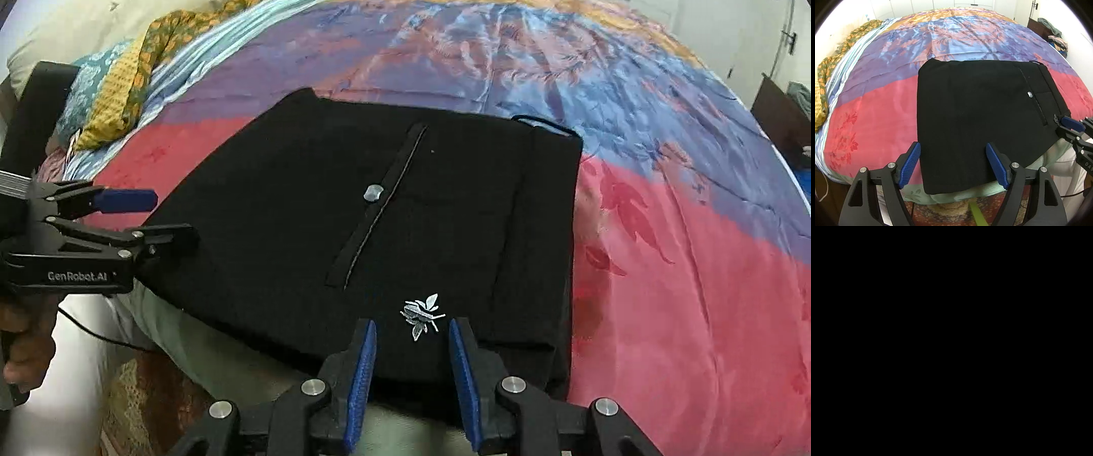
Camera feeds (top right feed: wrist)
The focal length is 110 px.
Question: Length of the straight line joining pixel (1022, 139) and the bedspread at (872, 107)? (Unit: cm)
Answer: 32.2 cm.

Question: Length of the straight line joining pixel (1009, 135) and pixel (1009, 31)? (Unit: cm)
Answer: 61.1 cm.

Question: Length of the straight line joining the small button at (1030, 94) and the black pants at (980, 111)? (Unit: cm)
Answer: 10.4 cm.

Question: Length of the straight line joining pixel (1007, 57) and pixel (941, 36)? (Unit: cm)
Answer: 28.1 cm.

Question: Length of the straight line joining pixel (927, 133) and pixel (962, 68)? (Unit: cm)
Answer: 13.3 cm.

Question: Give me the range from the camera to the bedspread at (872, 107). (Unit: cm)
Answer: 21.7 cm.

